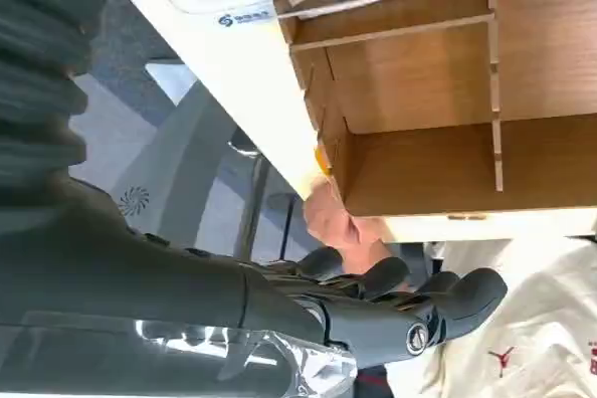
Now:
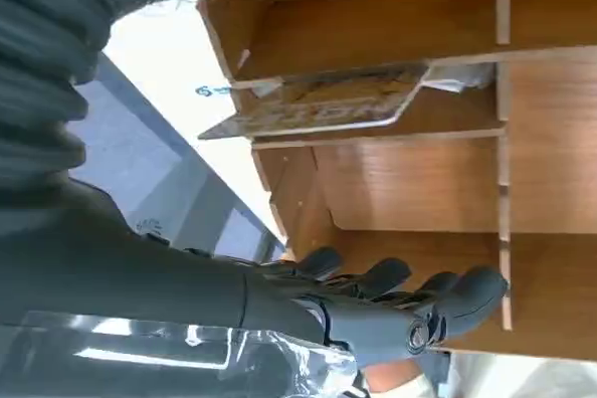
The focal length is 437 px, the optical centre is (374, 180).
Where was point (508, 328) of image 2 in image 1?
[499, 189]
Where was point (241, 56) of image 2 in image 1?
out of view
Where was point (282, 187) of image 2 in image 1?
[312, 89]
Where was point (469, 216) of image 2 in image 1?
[464, 109]
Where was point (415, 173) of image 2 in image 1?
[418, 75]
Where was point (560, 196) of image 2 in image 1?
[536, 85]
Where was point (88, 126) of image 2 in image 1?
hidden
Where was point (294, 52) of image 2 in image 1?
out of view
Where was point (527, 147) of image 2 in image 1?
[509, 43]
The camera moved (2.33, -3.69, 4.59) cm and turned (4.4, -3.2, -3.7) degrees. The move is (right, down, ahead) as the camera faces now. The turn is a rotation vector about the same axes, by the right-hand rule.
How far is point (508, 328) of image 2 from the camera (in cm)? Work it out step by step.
Same point in image 1: (499, 189)
Lens distortion: small
Without the rotation = (499, 189) rotated by (-4.4, 3.2, 3.7) degrees = (525, 232)
Parallax in y = 232 - 328 = -96 px
Pixels from centre = 232 - 180 = 52 px
Depth = (focal length * move down - pixels from centre * move ahead) / parallax = (437 * (-3.69) - 52 * 4.59) / (-96) = (-1612.53 - 238.68) / (-96) = -1851.21 / (-96) = 19.3 cm
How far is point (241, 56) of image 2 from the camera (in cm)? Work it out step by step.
Same point in image 1: out of view, so can't triangulate
Depth: about 16.3 cm
